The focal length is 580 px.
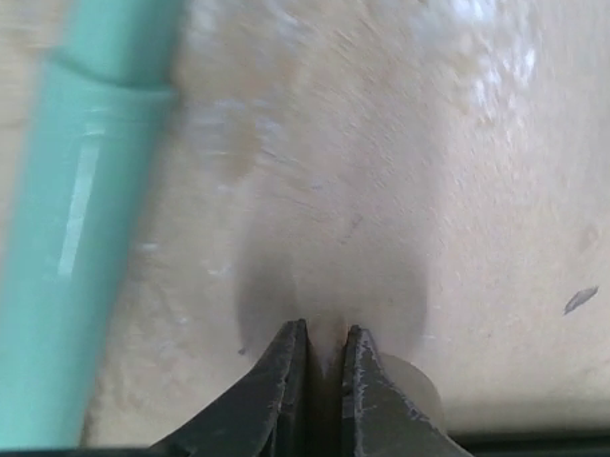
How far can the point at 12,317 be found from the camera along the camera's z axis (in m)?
0.166

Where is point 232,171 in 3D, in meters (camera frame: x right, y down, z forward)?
(-0.022, -0.017, 0.181)

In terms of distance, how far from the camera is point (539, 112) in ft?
0.565

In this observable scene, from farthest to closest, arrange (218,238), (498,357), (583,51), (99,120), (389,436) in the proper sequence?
(498,357) > (218,238) > (583,51) > (99,120) > (389,436)

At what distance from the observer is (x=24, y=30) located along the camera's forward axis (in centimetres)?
16.2

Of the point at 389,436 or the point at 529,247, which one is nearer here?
the point at 389,436

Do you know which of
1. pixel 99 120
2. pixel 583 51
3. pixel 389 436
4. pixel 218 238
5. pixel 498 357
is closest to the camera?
pixel 389 436

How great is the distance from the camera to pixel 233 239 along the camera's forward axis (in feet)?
0.628

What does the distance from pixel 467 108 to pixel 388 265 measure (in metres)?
0.059

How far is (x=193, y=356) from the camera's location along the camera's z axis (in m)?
0.213

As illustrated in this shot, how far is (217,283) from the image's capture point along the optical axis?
199mm

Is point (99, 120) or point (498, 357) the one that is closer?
point (99, 120)

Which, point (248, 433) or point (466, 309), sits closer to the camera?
point (248, 433)

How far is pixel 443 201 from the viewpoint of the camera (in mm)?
186

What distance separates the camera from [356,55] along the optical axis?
0.541 ft

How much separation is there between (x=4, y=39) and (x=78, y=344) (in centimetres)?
8.7

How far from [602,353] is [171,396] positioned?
0.552ft

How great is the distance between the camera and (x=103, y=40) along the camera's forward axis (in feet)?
0.453

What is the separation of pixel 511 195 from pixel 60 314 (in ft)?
0.465

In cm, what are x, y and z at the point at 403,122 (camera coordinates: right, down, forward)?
(3.0, -3.2, 17.4)

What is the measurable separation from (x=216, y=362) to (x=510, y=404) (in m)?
0.119

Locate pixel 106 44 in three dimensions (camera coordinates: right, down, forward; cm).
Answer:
(-4.5, -4.2, 13.8)

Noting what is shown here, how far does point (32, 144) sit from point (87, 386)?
0.259 feet
